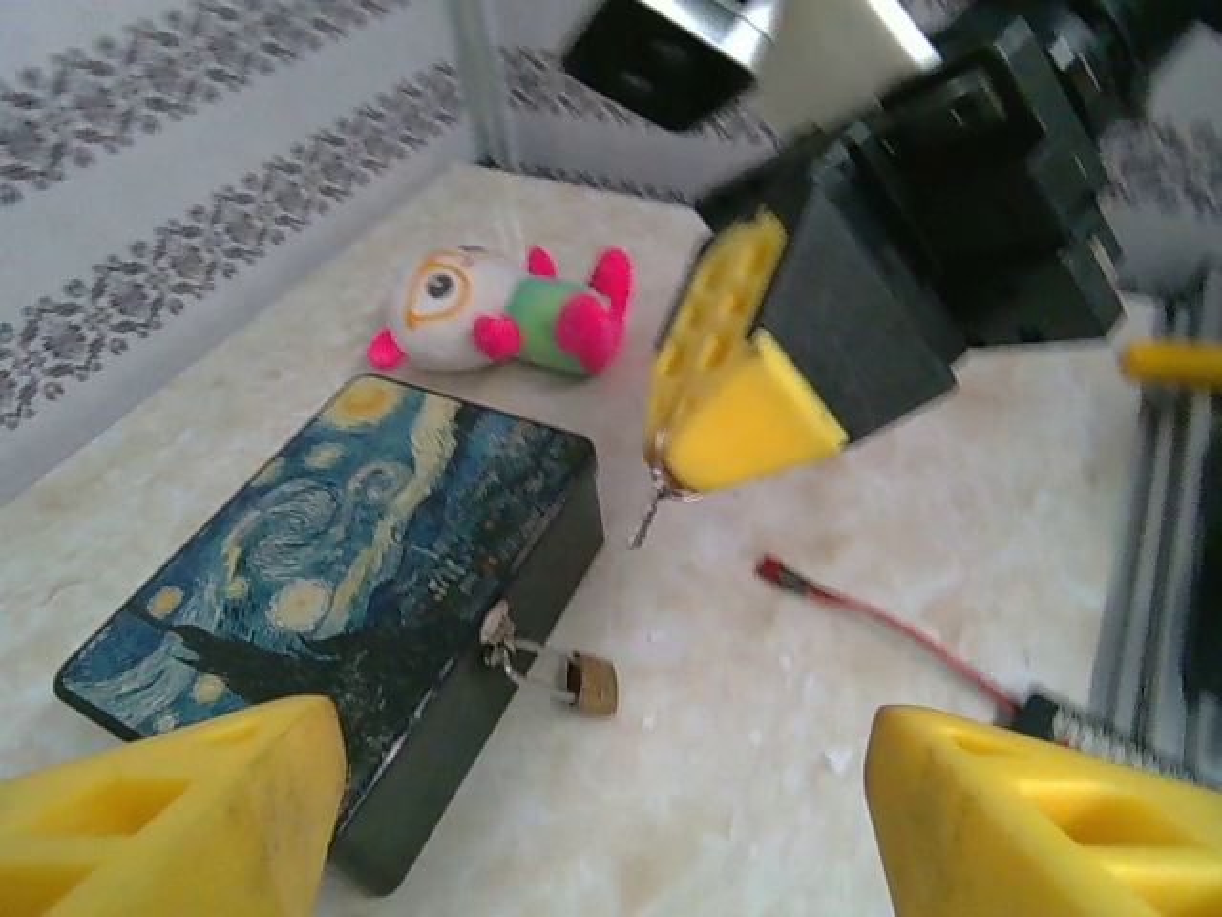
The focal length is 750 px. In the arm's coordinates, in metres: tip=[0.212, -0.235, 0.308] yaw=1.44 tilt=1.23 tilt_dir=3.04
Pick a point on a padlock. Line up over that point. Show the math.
Padlock: pixel (592, 682)
Where the gripper would land: below the picture
Error right in the picture ≈ -0.029 m
Error up in the picture ≈ 0.154 m
Picture right, in the arm's axes = (cos(yaw), sin(yaw)) = (cos(1.44), sin(1.44)) = (0.130, 0.991)
Picture up, in the arm's axes = (-sin(yaw), cos(yaw)) = (-0.991, 0.130)
Move = error right · picture right + error up · picture up = -0.029 · (0.130, 0.991) + 0.154 · (-0.991, 0.130) = (-0.156, -0.009) m
Target = tip + move = (0.212, -0.235) + (-0.156, -0.009) = (0.056, -0.244) m
Distance to move = √((-0.156)² + (-0.009)²) = 0.156 m
Lined up before the move (within 0.02 m)? 0.156 ≥ 0.02, so no
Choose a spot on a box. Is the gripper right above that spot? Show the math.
Box: pixel (325, 554)
Where the gripper would land: below the picture
Error right in the picture ≈ -0.162 m
Error up in the picture ≈ 0.198 m
Picture right, in the arm's axes = (cos(yaw), sin(yaw)) = (cos(1.44), sin(1.44)) = (0.130, 0.991)
Picture up, in the arm's axes = (-sin(yaw), cos(yaw)) = (-0.991, 0.130)
Move = error right · picture right + error up · picture up = -0.162 · (0.130, 0.991) + 0.198 · (-0.991, 0.130) = (-0.217, -0.135) m
Target = tip + move = (0.212, -0.235) + (-0.217, -0.135) = (-0.005, -0.370) m
Distance to move = √((-0.217)² + (-0.135)²) = 0.256 m
Lined up (within 0.02 m)? 0.256 ≥ 0.02, so no
